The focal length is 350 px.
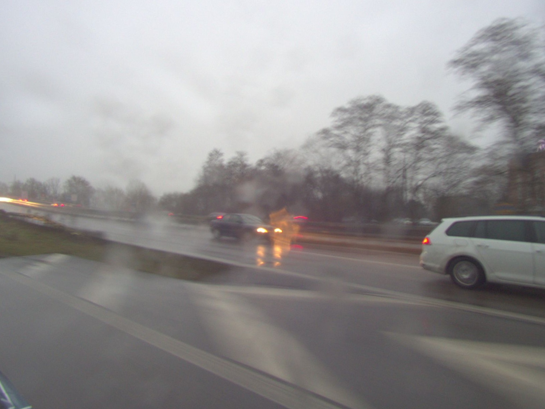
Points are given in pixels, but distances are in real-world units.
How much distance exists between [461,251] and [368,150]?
4210 centimetres

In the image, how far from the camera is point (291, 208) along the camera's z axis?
5095cm

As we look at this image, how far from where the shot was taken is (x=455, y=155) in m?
42.2

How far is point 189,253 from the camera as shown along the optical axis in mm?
12762

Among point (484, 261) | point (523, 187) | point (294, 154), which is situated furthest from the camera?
point (294, 154)

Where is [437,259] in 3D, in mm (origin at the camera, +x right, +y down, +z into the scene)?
(3335, 1079, 7098)

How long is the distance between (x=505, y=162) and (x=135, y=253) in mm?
30354

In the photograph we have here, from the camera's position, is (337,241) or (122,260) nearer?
(122,260)

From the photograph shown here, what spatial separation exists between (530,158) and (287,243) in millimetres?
21970

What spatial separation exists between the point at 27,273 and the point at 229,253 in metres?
6.26

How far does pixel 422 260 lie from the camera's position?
24.1 ft

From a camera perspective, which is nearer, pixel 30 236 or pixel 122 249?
pixel 122 249

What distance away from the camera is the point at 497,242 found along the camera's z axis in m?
6.42

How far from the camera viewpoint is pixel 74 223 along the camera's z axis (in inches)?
669

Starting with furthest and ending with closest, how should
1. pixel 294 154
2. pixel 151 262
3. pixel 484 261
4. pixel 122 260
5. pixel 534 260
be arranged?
1. pixel 294 154
2. pixel 122 260
3. pixel 151 262
4. pixel 484 261
5. pixel 534 260

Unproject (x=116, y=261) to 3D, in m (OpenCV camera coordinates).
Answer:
(-4.95, 1.77, 11.17)

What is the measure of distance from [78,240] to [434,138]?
40919mm

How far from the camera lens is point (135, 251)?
13.2 metres

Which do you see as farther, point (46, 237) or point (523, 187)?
point (523, 187)

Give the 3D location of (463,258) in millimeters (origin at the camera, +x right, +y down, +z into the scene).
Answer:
(3685, 1002, 6740)

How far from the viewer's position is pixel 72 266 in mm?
10698

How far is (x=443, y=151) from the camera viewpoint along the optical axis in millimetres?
41098

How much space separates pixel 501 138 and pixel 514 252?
27878 mm
